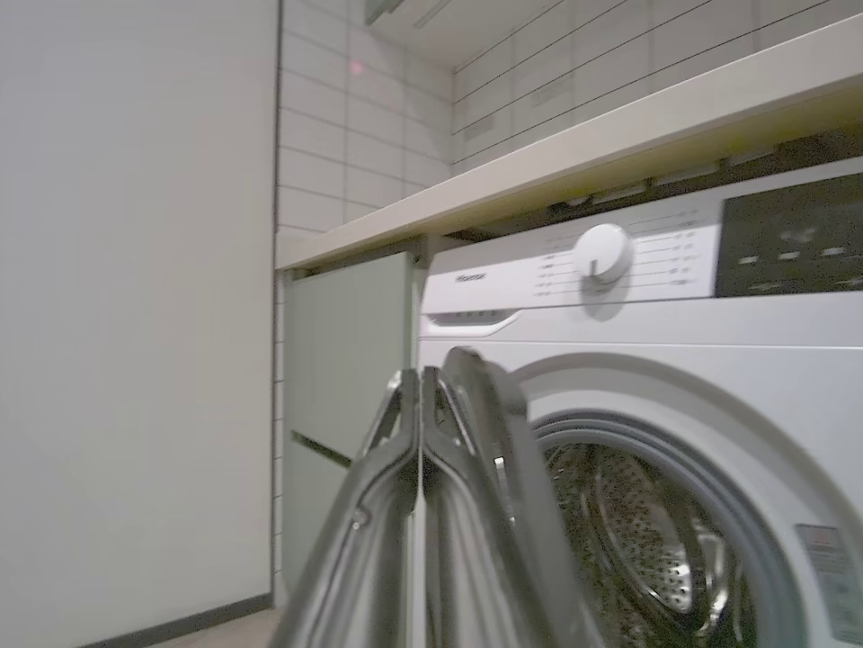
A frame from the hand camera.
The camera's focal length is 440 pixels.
(1) Is it true that the white washing machine at 739,329 is anywhere but the left half of the image?
Solution: Yes
(2) With pixel columns counted from the left edge, is the centre column minus the white washing machine at 739,329's column positive or negative?
Solution: Negative
